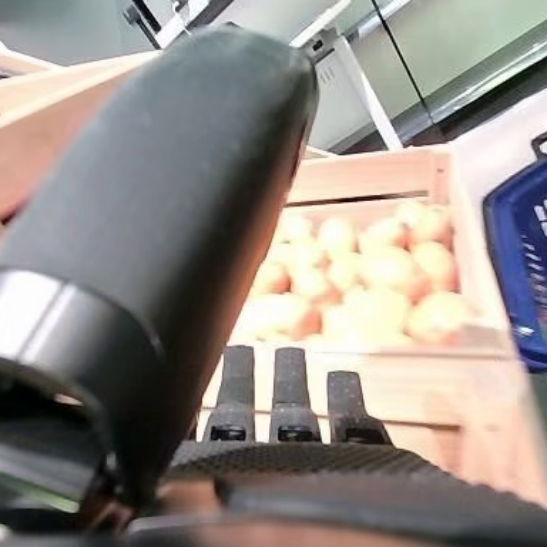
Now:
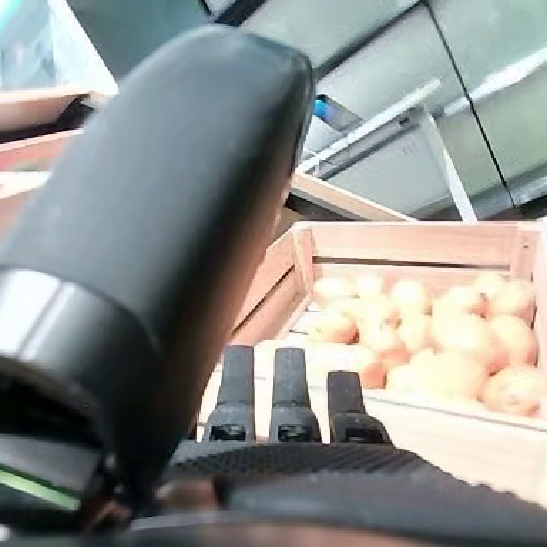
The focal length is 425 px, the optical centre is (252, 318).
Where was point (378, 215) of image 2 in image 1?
hidden
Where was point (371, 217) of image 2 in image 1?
hidden
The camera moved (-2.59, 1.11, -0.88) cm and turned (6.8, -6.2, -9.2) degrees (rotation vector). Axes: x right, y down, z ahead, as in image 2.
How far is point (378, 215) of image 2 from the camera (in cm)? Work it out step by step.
Same point in image 1: hidden, so can't triangulate
Estimated depth ≈ 72.6 cm
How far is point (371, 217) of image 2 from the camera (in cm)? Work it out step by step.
Same point in image 1: hidden, so can't triangulate
Estimated depth ≈ 73.1 cm
